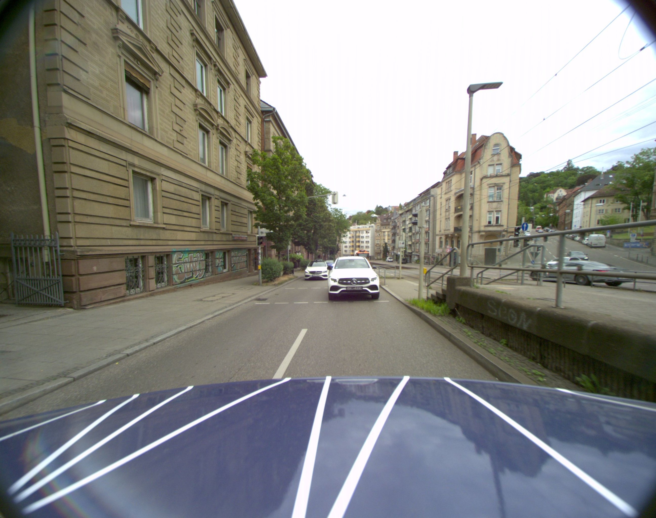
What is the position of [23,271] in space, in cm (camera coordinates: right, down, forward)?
(-846, 27, 637)

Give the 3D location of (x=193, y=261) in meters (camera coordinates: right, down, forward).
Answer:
(-6.60, 0.00, 11.17)

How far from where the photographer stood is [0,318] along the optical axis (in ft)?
20.0

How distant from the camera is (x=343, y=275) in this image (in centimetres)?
890

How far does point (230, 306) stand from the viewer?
8180mm

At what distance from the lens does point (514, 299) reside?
4.12m

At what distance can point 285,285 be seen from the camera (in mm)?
14062

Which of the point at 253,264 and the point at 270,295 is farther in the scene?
the point at 253,264

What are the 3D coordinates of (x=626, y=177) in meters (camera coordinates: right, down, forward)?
(75.14, -21.24, 58.32)

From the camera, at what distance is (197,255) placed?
1149 centimetres

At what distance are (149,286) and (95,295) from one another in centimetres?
188

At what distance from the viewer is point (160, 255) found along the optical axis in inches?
362

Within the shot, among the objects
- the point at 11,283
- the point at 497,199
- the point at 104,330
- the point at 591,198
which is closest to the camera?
the point at 104,330

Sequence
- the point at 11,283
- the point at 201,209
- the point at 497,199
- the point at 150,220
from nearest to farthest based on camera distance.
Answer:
the point at 11,283 < the point at 150,220 < the point at 201,209 < the point at 497,199

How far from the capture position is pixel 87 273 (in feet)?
21.6

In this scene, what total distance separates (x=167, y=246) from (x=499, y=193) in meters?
41.8

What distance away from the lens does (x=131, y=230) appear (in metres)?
8.05

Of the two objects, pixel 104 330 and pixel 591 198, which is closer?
pixel 104 330

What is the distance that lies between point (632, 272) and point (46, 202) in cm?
2282

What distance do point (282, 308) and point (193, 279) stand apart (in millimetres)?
6132

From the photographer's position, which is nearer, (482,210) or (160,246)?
(160,246)

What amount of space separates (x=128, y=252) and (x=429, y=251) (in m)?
58.4

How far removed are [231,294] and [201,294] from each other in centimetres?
125
